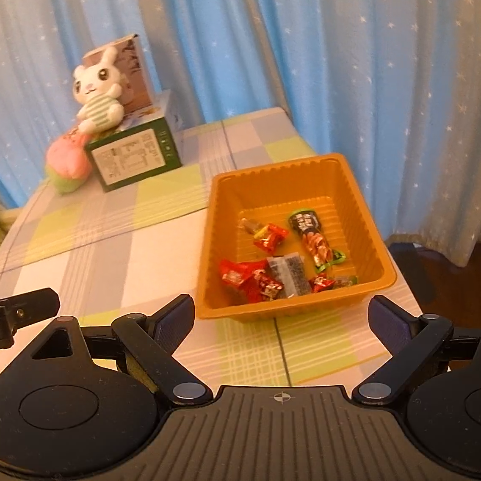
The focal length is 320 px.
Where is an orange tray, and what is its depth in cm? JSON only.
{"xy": [321, 183], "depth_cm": 51.6}
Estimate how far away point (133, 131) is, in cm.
60.5
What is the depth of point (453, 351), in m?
0.079
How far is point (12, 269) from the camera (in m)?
0.513
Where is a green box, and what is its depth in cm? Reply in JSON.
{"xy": [130, 153], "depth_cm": 62.9}
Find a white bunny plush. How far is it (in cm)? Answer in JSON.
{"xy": [97, 88], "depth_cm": 56.1}
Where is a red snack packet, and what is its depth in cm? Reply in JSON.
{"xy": [269, 235], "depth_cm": 44.5}
